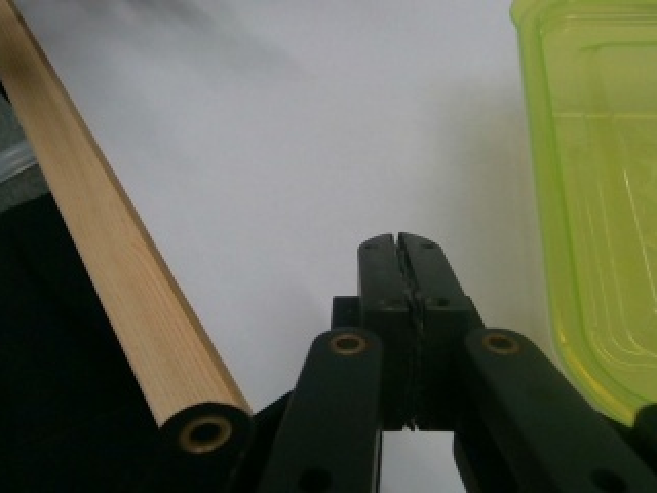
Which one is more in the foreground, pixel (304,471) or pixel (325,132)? pixel (304,471)
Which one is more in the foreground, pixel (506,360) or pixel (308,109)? pixel (506,360)
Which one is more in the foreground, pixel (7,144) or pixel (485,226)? pixel (485,226)
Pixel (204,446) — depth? 5.4 centimetres
